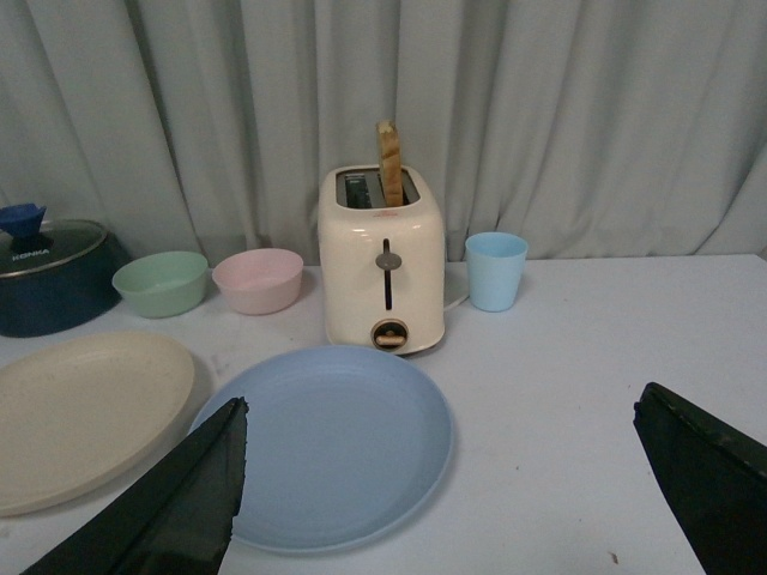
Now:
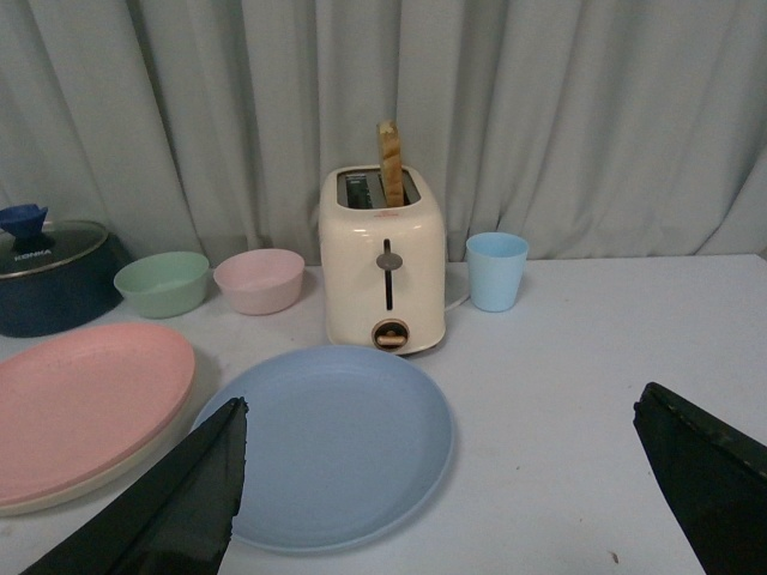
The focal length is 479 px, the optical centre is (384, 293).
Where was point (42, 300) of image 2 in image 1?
[40, 300]
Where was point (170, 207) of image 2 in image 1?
[169, 207]
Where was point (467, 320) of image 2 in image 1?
[467, 320]
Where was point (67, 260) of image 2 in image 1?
[66, 260]
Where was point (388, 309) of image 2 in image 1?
[388, 309]
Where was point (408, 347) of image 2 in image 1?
[407, 348]
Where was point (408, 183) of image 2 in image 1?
[407, 183]
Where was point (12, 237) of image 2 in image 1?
[10, 237]
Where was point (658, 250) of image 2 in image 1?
[657, 250]
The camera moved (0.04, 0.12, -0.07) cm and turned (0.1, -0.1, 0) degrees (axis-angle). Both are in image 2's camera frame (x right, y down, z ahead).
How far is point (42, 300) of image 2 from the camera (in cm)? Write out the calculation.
Match in image 1: (40, 300)
Lens distortion: small
With the camera's turn undone = (40, 300) rotated by (-0.1, 0.1, 0) degrees = (41, 301)
Parallax in x = 41 - 42 = -1 px, too small to triangulate
Depth ≈ 56.7 cm
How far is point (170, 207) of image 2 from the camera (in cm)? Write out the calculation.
Match in image 1: (169, 207)
Lens distortion: small
With the camera's turn undone = (169, 207) rotated by (-0.1, 0.1, 0) degrees = (170, 208)
Parallax in y = 208 - 207 = 1 px, too small to triangulate
Depth ≈ 68.1 cm
